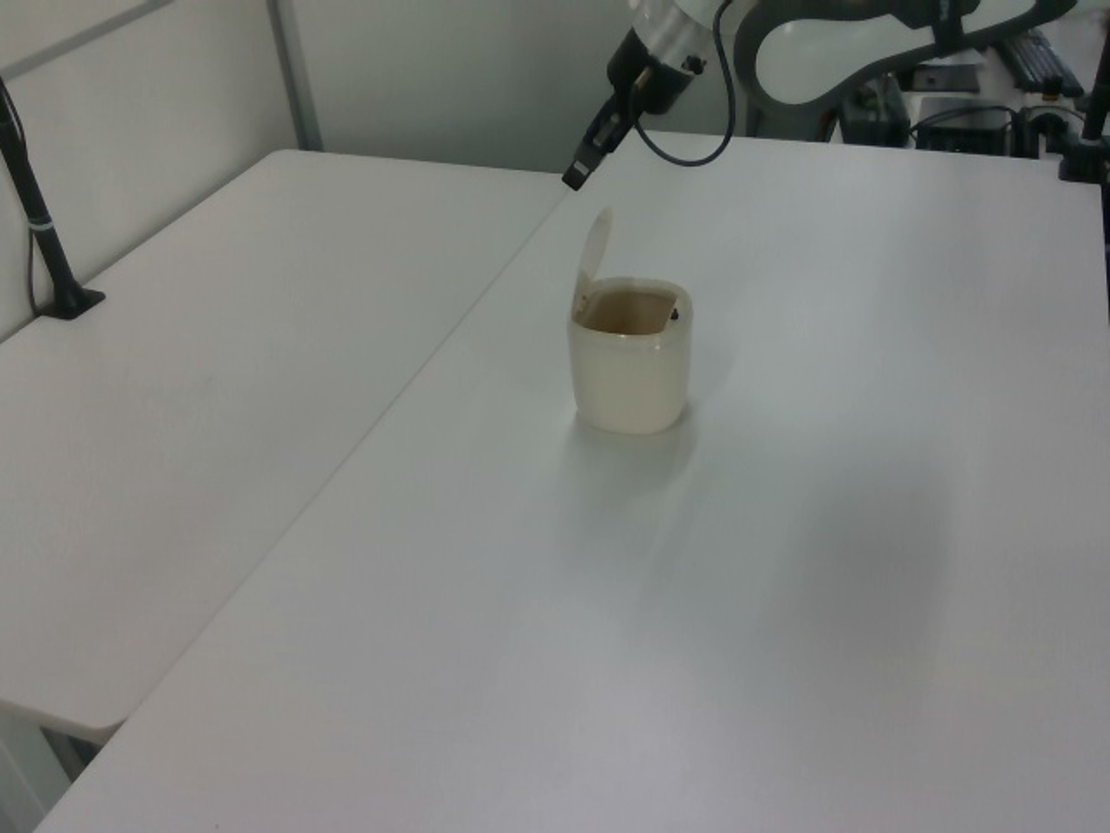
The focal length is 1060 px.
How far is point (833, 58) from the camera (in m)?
0.821
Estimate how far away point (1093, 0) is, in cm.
79.5
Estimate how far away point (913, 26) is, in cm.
80.2
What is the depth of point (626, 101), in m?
0.989
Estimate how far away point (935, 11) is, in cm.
79.3
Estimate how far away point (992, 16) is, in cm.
78.9
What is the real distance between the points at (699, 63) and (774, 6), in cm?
13.1
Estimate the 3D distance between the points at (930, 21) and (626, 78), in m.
0.282
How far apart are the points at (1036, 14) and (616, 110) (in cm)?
36.7
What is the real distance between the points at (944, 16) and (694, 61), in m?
0.228
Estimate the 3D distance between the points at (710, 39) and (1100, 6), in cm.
30.6
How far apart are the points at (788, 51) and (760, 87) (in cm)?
3.9
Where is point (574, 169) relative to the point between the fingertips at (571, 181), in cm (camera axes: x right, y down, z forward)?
0.3, -0.7, -2.6
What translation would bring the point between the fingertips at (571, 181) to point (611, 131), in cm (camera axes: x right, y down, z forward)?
3.7, -3.0, -8.3
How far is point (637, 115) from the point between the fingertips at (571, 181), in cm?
10.3
